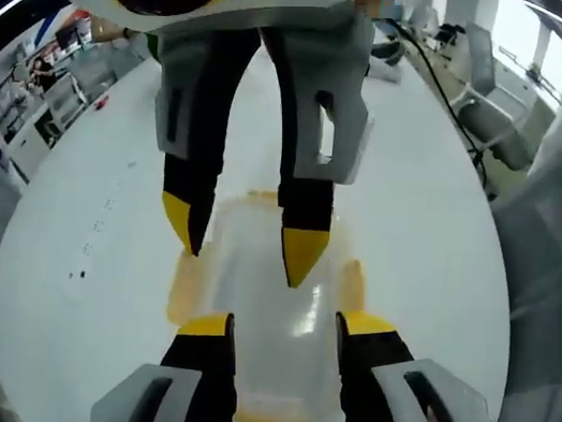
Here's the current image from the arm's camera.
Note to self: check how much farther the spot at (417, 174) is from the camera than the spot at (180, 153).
~184 millimeters

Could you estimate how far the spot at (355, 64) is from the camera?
~63 millimeters

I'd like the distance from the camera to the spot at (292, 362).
~177 millimeters

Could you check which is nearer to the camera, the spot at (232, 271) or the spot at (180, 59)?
The spot at (180, 59)

